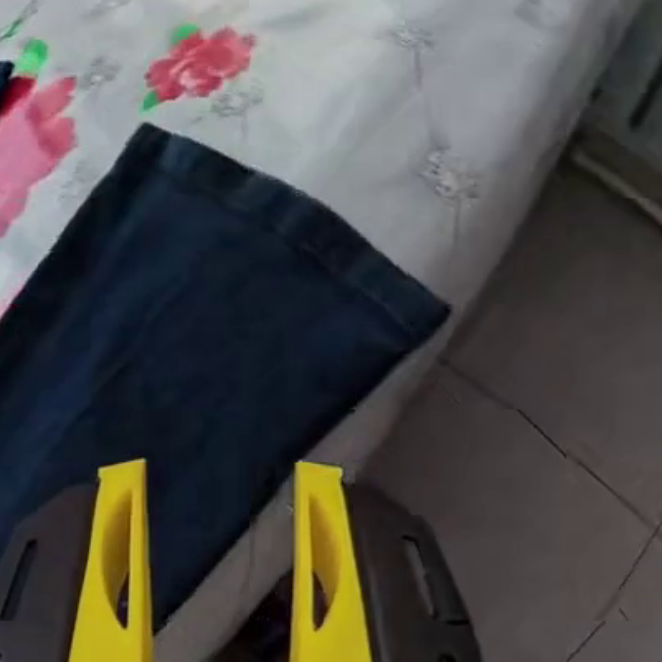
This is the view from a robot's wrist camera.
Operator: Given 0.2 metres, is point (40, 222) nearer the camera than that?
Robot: No
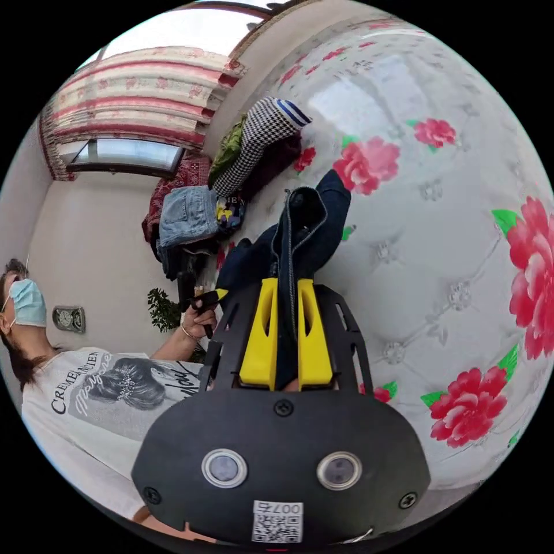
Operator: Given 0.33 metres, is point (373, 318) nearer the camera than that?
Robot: Yes
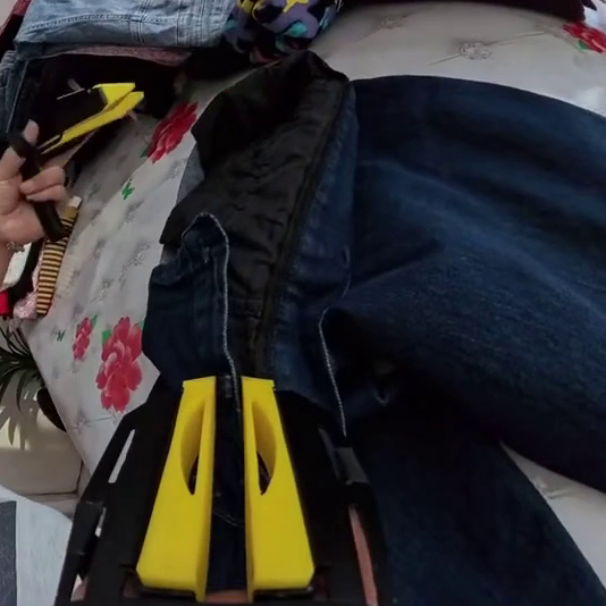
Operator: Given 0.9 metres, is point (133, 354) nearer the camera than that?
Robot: Yes
